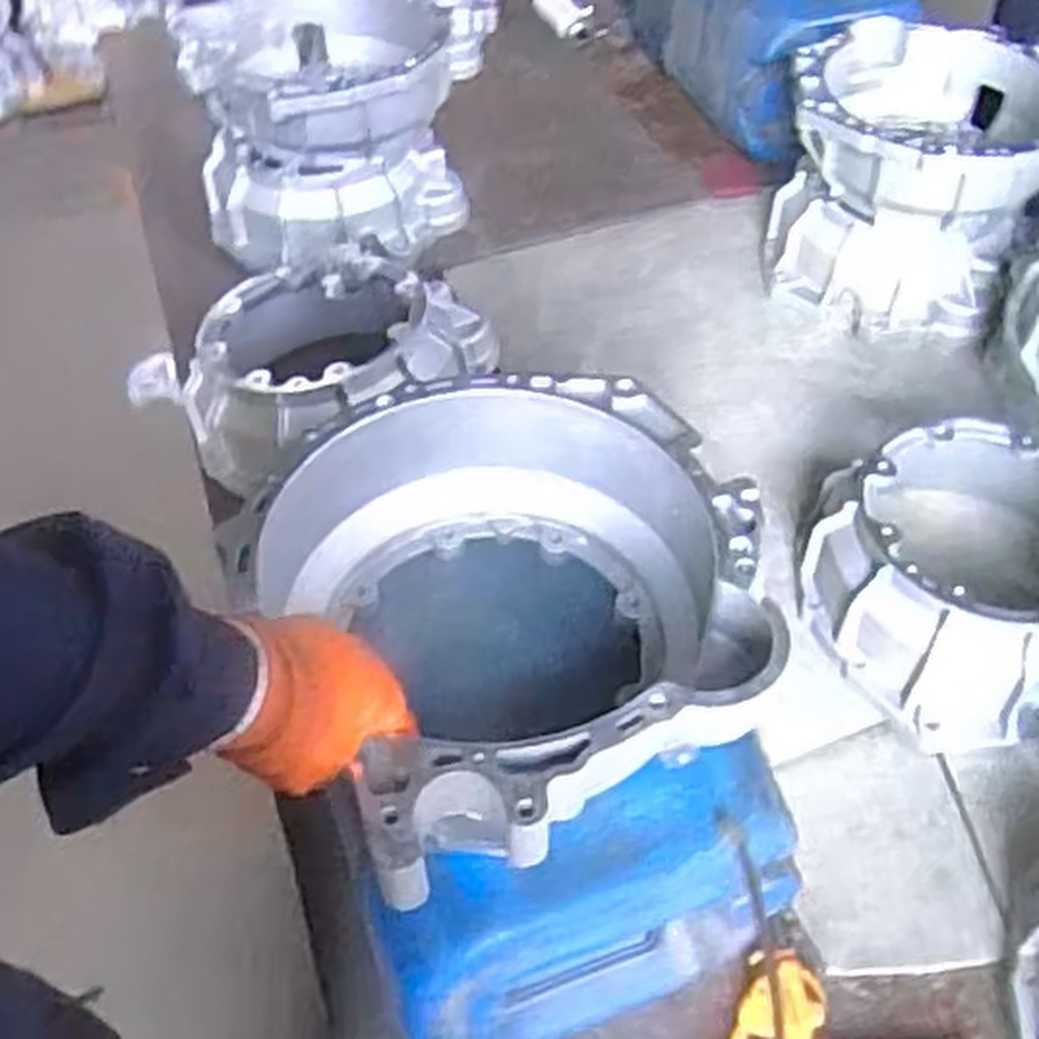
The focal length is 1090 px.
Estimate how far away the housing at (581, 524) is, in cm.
73.4
